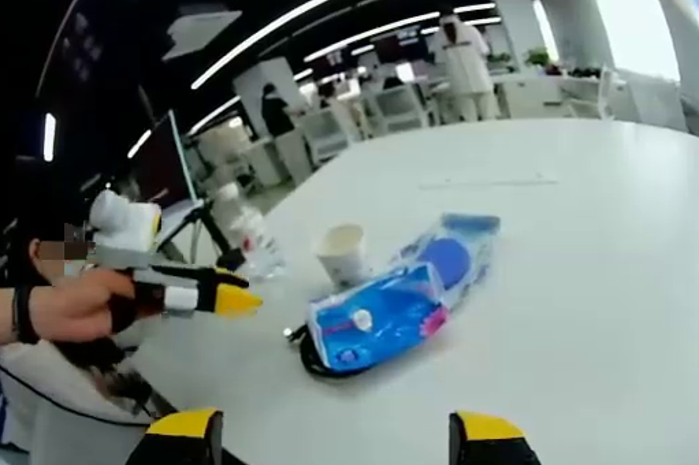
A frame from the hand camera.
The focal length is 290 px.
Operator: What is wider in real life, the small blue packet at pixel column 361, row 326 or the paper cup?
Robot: small blue packet
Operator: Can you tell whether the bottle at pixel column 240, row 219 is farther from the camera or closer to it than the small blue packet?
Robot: farther
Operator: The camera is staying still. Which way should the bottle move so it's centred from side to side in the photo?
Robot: right
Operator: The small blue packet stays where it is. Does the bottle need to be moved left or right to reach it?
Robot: right
